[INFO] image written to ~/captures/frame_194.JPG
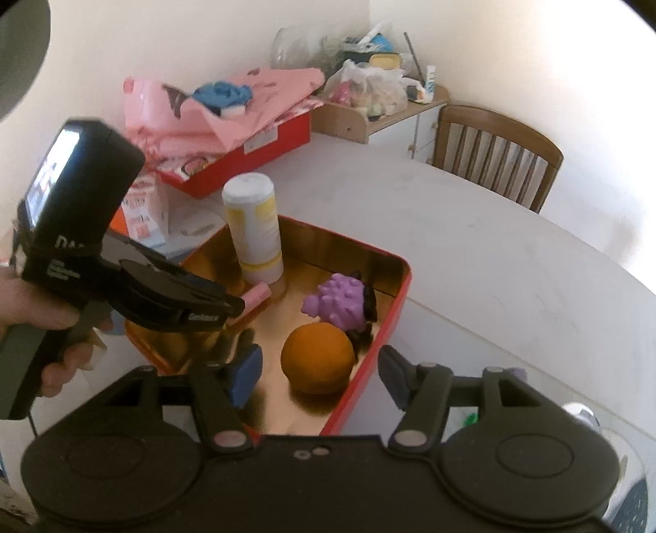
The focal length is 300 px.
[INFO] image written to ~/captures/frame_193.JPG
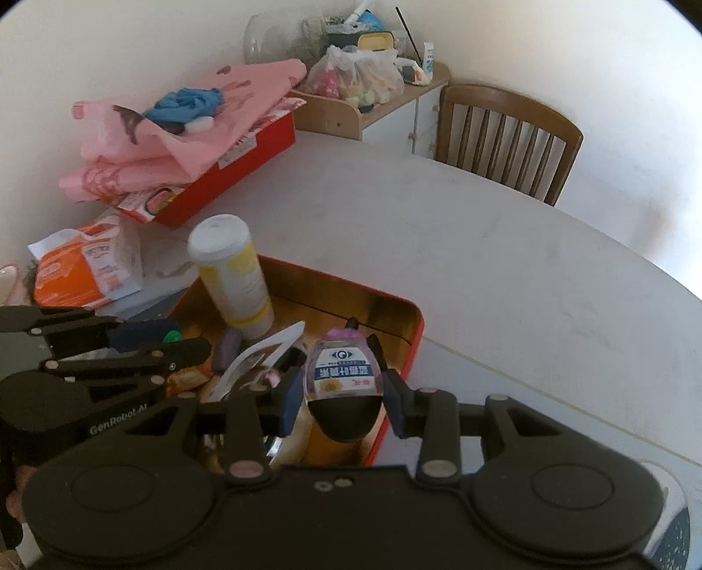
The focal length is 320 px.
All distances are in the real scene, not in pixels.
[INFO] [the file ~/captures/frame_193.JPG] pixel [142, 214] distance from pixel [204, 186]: 6 inches
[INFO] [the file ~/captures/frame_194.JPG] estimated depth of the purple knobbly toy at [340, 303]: 9 inches
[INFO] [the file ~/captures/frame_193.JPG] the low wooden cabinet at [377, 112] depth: 22 inches
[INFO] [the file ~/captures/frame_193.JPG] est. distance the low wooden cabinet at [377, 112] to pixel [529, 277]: 17 inches
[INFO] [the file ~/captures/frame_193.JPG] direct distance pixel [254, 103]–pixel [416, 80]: 22 inches
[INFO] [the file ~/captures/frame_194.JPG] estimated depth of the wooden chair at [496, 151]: 34 inches
